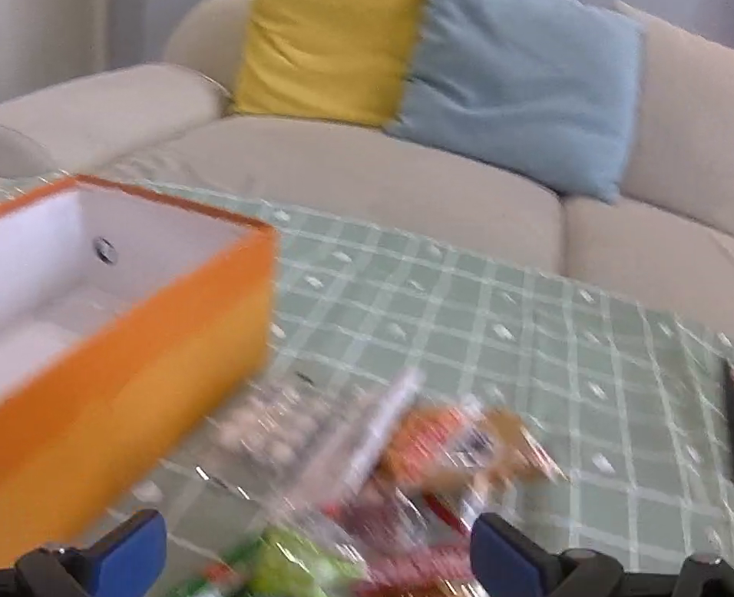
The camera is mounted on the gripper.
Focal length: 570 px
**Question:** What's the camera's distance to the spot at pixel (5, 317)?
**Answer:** 414 mm.

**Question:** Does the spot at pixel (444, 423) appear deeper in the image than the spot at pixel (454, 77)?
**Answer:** No.

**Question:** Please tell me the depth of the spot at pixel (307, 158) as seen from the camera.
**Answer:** 887 mm.

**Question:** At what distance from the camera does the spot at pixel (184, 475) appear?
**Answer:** 329 mm.

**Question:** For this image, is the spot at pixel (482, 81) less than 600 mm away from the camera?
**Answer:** No.

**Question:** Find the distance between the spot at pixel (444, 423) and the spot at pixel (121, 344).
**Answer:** 185 mm.

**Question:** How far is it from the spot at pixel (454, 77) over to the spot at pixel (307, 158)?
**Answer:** 334 mm.

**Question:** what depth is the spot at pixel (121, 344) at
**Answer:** 270 mm.

